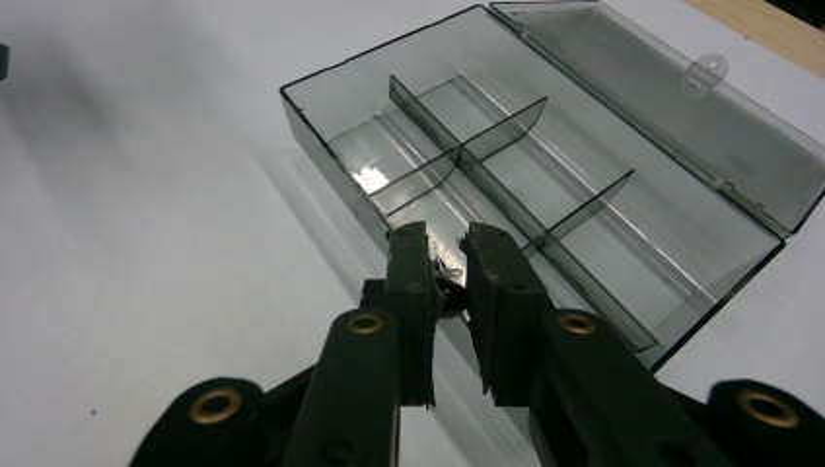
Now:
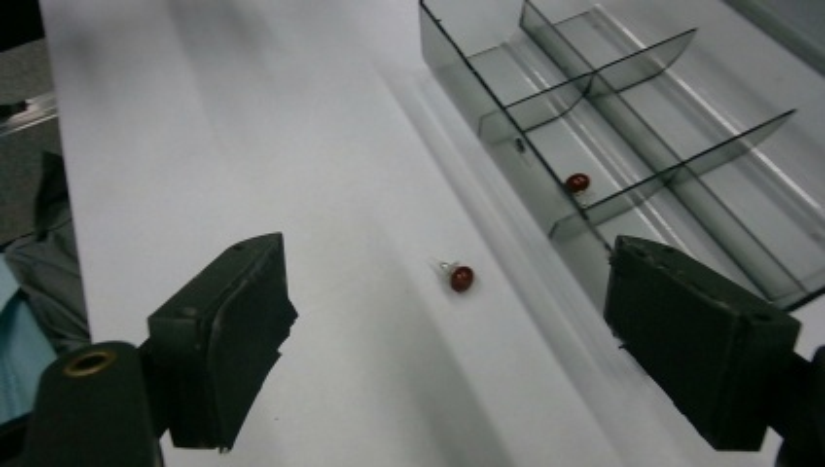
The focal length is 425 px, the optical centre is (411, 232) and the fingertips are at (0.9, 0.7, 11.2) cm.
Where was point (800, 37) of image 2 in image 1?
[627, 111]
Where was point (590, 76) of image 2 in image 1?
[458, 149]
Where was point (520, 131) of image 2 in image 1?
[382, 218]
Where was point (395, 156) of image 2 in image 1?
[274, 245]
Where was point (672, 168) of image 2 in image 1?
[541, 234]
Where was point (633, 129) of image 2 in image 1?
[501, 197]
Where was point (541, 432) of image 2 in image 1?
out of view
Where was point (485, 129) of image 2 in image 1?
[360, 213]
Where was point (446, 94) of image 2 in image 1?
[322, 174]
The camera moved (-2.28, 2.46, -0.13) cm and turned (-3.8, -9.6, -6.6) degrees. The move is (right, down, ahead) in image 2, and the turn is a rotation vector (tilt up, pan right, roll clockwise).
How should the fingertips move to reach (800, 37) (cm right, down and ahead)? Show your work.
In image 1: (627, 111)
Lens distortion: small
Without the rotation = (627, 111) rotated by (3.8, 9.6, 6.6) degrees = (749, 98)
Disparity in y = 98 − 37 = 61 px
Pixels from centre = 98 − 232 = -134 px
Depth = (focal length × move down − pixels from centre × move ahead) / disparity = (425 × 2.46 − (-134) × (-0.13)) / 61 = (1045.5 − 17.42) / 61 = 1028.08 / 61 = 16.9 cm
Right of the camera = (x − centre x) × depth / focal length = (800 − 411) × 16.9 / 425 = 15.5 cm
Down from the camera = (y − centre y) × depth / focal length = (37 − 232) × 16.9 / 425 = -7.8 cm
From the fingertips = (right, down, depth) − fingertips = (15.5, -7.8, 16.9) − (0.9, 0.7, 11.2) = (14.6, -8.5, 5.7) cm
Between the fingers? no
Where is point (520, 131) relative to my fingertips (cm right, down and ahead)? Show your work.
In image 1: (382, 218)
Lens distortion: small
Without the rotation = (382, 218) rotated by (3.8, 9.6, 6.6) degrees = (457, 190)
Disparity in x = 457 − 520 = -63 px
Pixels from centre = 457 − 411 = 46 px
Depth = (focal length × move right − pixels from centre × move ahead) / disparity = (425 × (-2.28) − 46 × (-0.13)) / (-63) = (-969 − (-5.98)) / (-63) = -963.02 / (-63) = 15.3 cm
Right of the camera = (x − centre x) × depth / focal length = (520 − 411) × 15.3 / 425 = 3.9 cm
Down from the camera = (y − centre y) × depth / focal length = (131 − 232) × 15.3 / 425 = -3.6 cm
From the fingertips = (right, down, depth) − fingertips = (3.9, -3.6, 15.3) − (0.9, 0.7, 11.2) = (3.0, -4.3, 4.1) cm
Between the fingers? no
